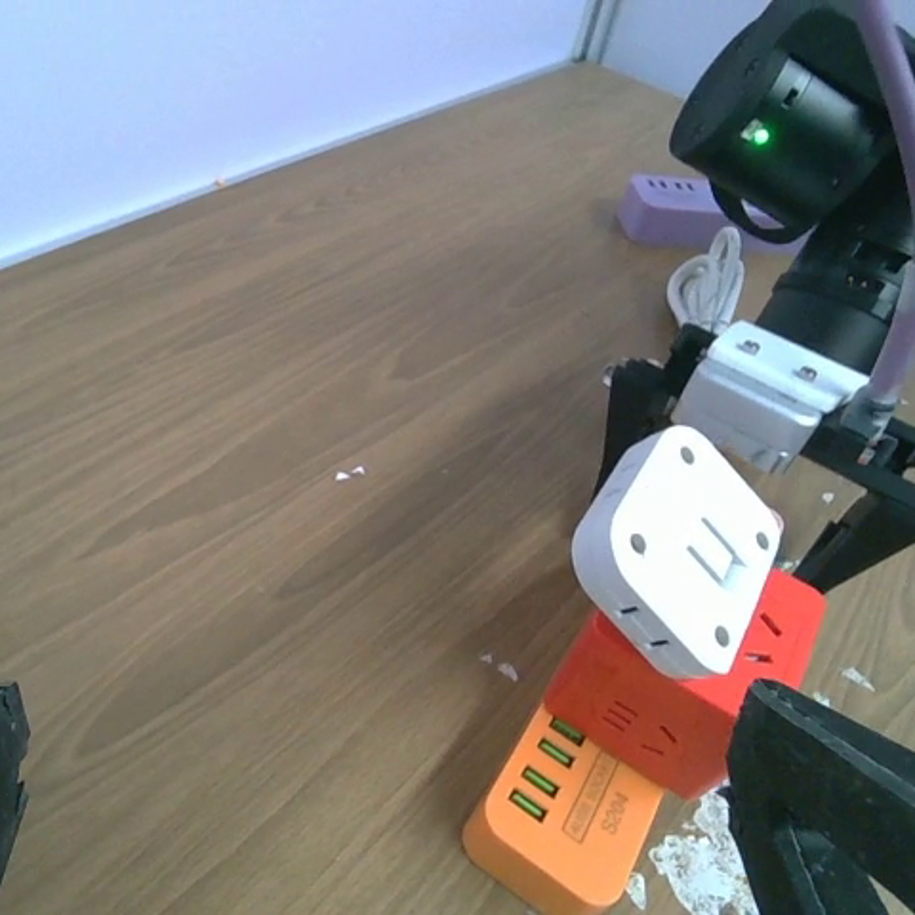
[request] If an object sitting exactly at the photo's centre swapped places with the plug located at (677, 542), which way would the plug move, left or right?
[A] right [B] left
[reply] [B]
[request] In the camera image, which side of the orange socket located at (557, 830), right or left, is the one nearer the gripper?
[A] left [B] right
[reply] [A]
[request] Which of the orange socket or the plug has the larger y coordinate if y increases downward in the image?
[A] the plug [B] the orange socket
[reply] [B]
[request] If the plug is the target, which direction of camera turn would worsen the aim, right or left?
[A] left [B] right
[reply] [A]
